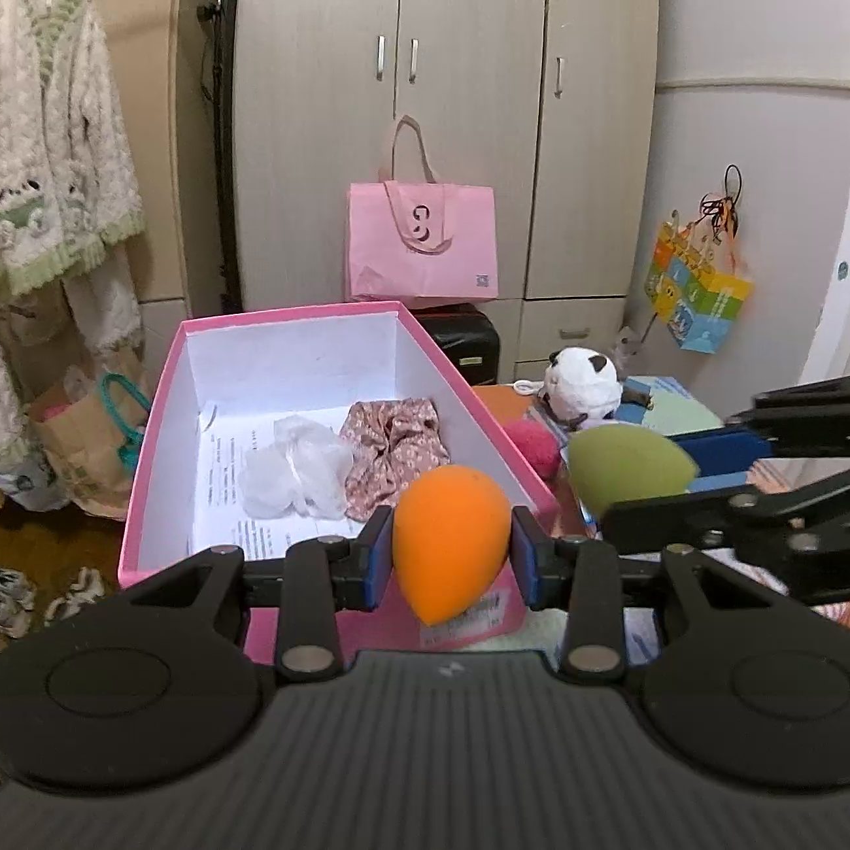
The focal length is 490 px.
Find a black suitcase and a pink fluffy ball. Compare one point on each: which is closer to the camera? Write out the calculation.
Black suitcase: at (461, 331), depth ≈ 102.2 cm
Pink fluffy ball: at (531, 429), depth ≈ 41.1 cm
Comparison: 41.1 < 102.2
Closer to the camera: pink fluffy ball
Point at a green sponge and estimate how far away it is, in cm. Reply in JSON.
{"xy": [614, 461], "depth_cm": 16.0}
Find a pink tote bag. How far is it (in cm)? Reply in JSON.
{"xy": [422, 243], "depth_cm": 98.7}
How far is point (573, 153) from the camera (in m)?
1.08
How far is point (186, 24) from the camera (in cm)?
78.7
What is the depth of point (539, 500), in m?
0.23
